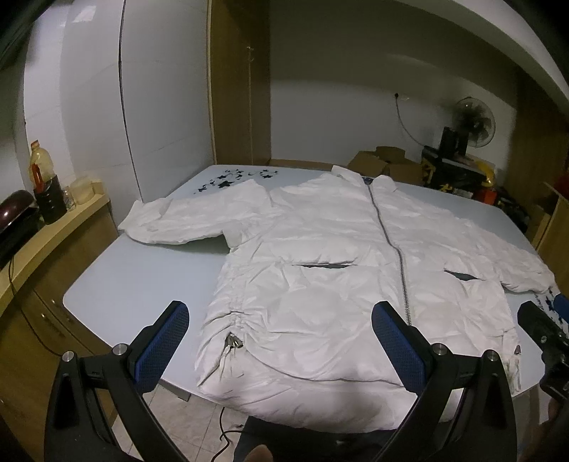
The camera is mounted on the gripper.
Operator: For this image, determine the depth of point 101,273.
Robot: 42.6 centimeters.
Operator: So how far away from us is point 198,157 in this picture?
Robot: 96.0 centimeters.
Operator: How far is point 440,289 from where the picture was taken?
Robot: 32.0 centimeters.
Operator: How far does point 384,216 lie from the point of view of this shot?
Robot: 56.1 centimeters.
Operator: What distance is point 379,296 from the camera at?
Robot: 32.7 centimeters.
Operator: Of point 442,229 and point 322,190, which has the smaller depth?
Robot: Point 442,229.
